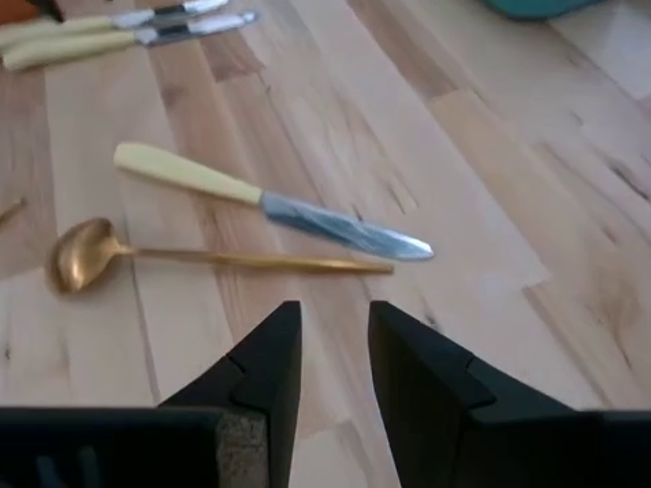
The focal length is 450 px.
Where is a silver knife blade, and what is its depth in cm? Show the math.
Location: (365, 237)
Edges: (260, 203), (430, 258)
Apparent size = sqrt((430 - 260)^2 + (258 - 203)^2) = 179 px
Physical size: about 10.9 cm
Depth = focal length * physical size / apparent size = 450 * 10.9 / 179 = 27.4 cm
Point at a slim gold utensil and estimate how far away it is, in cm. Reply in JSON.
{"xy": [86, 249], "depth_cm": 25.9}
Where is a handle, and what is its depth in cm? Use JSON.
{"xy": [141, 159], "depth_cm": 29.7}
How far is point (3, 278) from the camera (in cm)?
27.0
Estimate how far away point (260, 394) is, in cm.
6.3
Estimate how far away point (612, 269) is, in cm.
24.2
